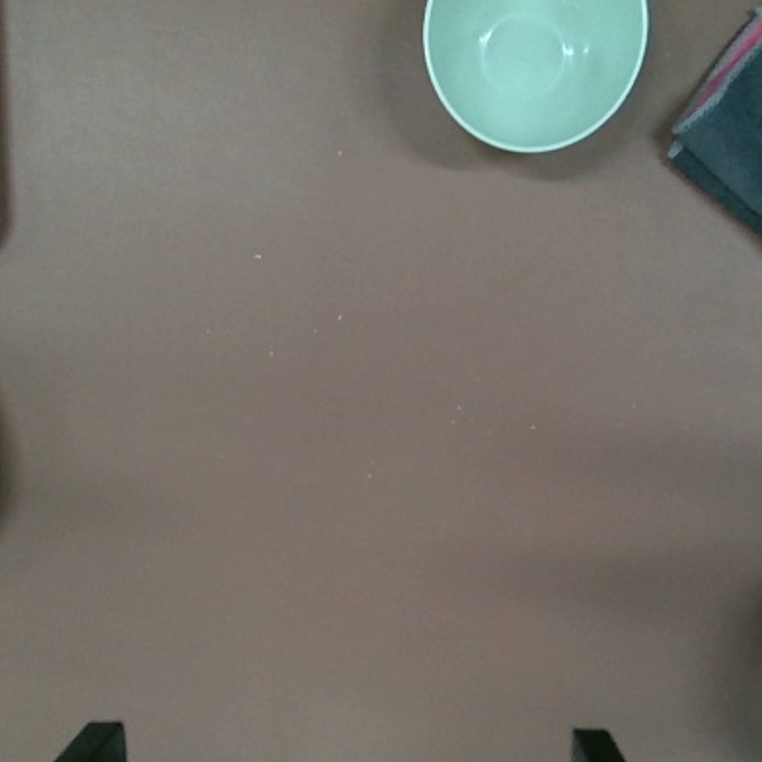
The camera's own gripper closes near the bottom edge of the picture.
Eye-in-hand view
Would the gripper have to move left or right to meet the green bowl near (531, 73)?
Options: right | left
right
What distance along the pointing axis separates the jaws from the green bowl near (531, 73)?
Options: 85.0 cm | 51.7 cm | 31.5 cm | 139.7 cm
31.5 cm
